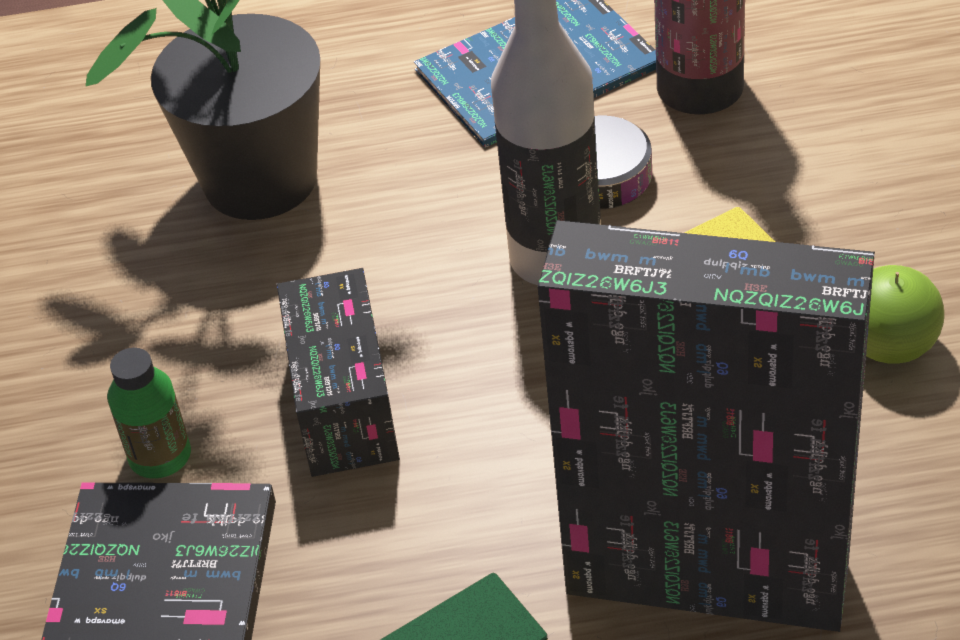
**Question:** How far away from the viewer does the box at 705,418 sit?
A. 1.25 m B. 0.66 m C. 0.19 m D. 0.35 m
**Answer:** A

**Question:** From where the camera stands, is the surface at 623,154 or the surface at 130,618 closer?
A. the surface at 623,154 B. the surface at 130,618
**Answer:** B

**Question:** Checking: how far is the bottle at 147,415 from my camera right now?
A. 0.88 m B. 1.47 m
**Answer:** B

